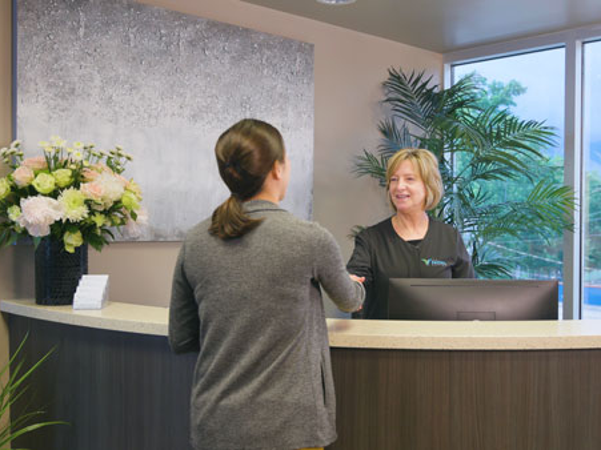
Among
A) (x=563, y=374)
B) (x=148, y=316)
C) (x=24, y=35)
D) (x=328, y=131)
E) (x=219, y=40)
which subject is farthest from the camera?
(x=328, y=131)

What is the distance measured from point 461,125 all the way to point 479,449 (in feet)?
9.08

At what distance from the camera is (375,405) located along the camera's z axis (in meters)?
1.76

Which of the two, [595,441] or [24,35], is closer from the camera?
[595,441]

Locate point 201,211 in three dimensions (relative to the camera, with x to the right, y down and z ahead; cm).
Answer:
(-52, -7, 354)

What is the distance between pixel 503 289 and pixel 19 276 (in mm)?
2006

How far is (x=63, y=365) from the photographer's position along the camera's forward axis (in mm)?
2346

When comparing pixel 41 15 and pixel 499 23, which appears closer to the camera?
pixel 41 15

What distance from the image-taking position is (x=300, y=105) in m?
4.04

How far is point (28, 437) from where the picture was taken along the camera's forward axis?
260 centimetres

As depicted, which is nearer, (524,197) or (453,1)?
(453,1)

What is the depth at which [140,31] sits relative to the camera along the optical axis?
3.33 metres

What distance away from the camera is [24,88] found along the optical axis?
290 cm

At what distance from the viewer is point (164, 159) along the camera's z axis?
11.1 feet

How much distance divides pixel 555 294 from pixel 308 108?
236 centimetres

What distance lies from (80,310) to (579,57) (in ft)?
11.8

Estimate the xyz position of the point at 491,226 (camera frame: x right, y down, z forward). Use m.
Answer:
(1.22, 0.01, 4.21)

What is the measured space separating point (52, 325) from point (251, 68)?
1.94m

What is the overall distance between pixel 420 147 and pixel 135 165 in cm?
191

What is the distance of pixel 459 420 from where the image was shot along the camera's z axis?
5.65 feet

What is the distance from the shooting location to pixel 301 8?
3968 mm

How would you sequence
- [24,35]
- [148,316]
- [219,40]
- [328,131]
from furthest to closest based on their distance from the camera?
1. [328,131]
2. [219,40]
3. [24,35]
4. [148,316]

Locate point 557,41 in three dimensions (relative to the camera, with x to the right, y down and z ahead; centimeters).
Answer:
(174, -124, 442)
